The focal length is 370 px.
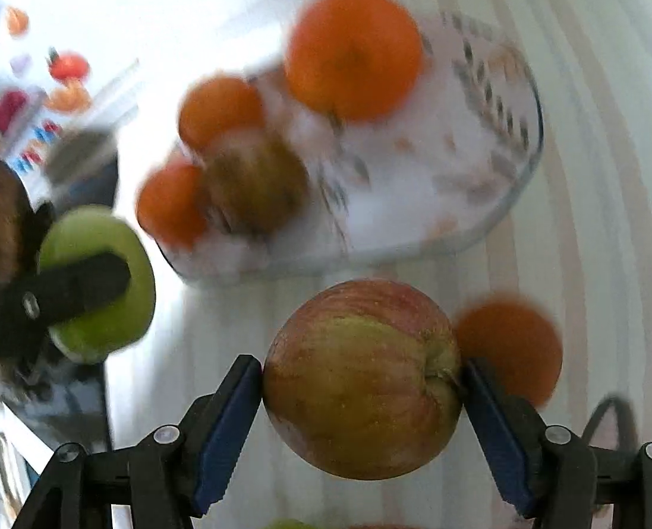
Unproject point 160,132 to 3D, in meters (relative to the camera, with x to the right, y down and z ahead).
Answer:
(-0.174, -0.136, 0.336)

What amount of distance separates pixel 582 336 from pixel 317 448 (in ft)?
0.440

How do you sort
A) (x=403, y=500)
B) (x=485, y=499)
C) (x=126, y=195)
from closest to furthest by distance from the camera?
(x=485, y=499) < (x=403, y=500) < (x=126, y=195)

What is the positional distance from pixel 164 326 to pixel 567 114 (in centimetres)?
31.9

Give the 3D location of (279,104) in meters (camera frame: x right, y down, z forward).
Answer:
(-0.034, -0.110, 0.236)

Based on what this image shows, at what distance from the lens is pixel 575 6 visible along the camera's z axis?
6.21 inches

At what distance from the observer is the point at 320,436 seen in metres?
0.087

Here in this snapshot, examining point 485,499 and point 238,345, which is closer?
point 485,499

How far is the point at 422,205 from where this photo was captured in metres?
0.183

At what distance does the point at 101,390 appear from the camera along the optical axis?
12.48 inches

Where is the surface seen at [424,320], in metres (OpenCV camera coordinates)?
(0.027, 0.015, 0.096)

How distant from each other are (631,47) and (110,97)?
1.648ft

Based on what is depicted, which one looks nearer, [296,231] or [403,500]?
[403,500]

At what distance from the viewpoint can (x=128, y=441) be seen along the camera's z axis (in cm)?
28.8

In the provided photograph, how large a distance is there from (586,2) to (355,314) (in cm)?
26.3

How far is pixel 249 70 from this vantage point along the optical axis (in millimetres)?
284

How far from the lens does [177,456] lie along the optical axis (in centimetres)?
6.9

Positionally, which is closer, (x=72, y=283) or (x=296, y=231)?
(x=72, y=283)

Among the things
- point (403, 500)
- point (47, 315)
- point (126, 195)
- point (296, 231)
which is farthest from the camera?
point (126, 195)

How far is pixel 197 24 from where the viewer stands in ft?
0.917

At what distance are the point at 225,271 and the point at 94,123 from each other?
0.349 m

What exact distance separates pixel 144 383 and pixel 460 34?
35.7 centimetres

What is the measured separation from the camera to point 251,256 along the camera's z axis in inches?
8.74
